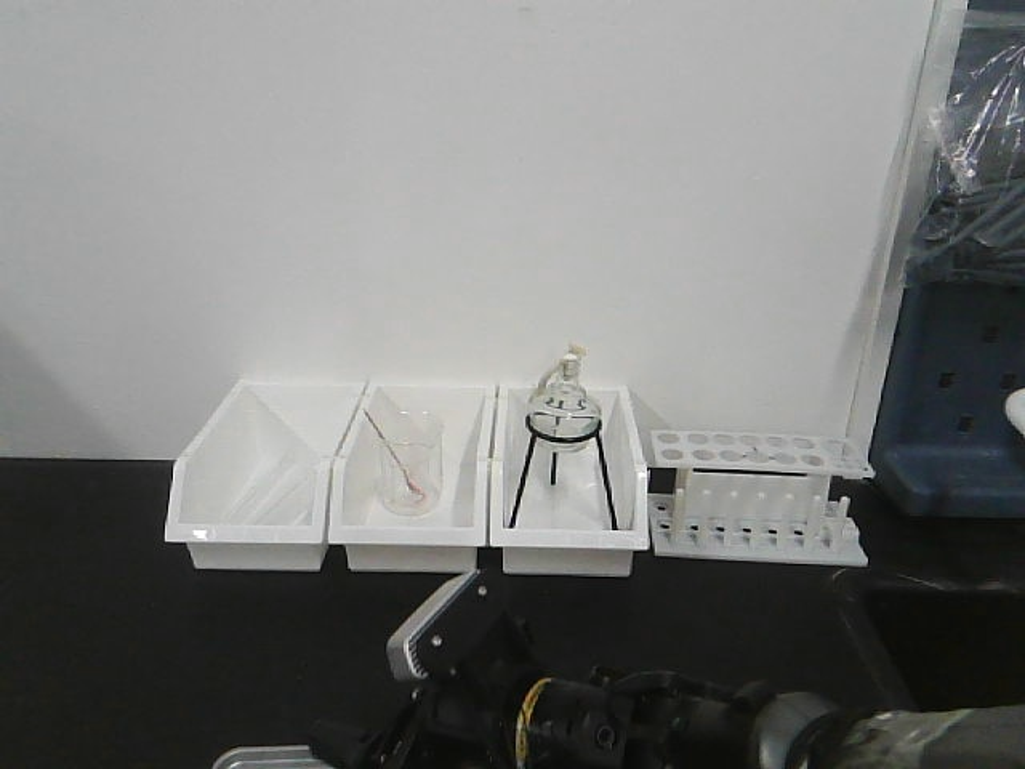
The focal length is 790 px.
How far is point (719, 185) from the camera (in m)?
0.845
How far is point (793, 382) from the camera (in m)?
0.940
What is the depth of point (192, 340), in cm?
95.0
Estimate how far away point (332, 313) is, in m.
0.919
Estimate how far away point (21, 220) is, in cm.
88.2
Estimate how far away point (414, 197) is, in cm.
85.9
